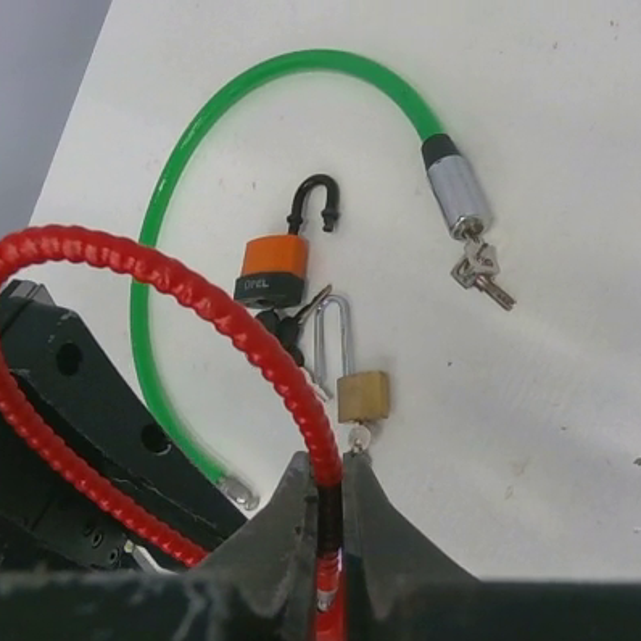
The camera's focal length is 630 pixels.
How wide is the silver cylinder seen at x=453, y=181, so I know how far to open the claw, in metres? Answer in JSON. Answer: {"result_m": 0.022}
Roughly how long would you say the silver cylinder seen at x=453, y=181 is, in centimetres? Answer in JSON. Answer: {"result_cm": 4.4}
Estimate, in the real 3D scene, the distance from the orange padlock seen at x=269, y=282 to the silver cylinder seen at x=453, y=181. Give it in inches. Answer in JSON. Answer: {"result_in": 4.9}
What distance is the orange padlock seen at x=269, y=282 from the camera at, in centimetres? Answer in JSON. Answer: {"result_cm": 37.9}
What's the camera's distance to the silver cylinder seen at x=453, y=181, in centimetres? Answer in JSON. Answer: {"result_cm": 31.6}
